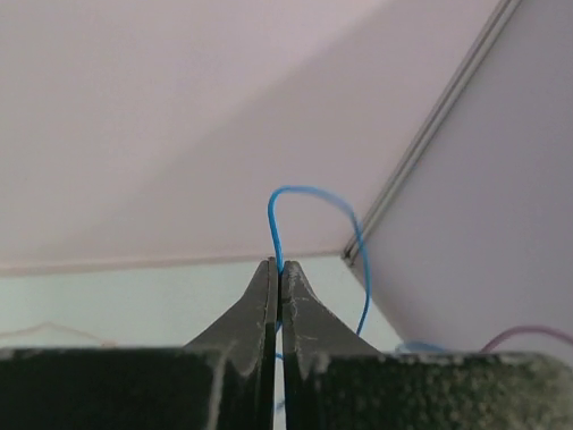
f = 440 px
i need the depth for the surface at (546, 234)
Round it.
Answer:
32 inches.
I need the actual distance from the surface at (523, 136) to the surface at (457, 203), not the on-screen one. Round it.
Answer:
It comes to 7 inches.
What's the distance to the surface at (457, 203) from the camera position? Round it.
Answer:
I'd say 38 inches.
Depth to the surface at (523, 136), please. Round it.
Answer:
It's about 33 inches away.
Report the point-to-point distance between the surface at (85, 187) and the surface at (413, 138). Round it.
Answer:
Around 27 inches.
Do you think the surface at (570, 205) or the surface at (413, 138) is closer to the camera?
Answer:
Closer: the surface at (570, 205)
